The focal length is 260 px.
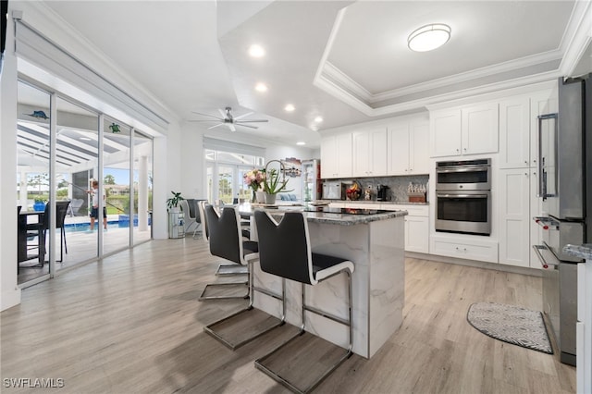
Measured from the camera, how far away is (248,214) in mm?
2223

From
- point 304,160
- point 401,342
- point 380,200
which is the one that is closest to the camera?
point 401,342

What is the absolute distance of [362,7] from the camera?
2393 millimetres

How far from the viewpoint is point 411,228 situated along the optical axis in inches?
167

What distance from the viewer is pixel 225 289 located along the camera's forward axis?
2.87 meters

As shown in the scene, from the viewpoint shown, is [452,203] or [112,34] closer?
[112,34]

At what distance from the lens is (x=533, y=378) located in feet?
4.86

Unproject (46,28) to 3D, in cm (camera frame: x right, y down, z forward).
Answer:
(-256, -174, 265)

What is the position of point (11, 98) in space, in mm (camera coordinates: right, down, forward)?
(-2691, -932, 2438)

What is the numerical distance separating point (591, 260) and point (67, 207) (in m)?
5.02

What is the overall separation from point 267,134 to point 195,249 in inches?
165

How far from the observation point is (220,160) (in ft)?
24.7

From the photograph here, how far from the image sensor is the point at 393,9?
2430mm

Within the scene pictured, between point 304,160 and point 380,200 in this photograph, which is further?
point 304,160

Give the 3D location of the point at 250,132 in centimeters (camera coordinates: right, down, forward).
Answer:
(-133, -187, 748)

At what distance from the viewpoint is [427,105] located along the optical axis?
13.2 ft

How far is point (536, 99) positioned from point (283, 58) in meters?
3.25

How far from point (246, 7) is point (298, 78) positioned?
1.07 metres

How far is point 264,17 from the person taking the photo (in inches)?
77.0

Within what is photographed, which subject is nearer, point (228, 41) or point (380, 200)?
point (228, 41)

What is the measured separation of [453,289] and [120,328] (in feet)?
10.6

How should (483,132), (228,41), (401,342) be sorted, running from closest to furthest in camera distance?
1. (401,342)
2. (228,41)
3. (483,132)

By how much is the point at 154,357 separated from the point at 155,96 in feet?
15.3
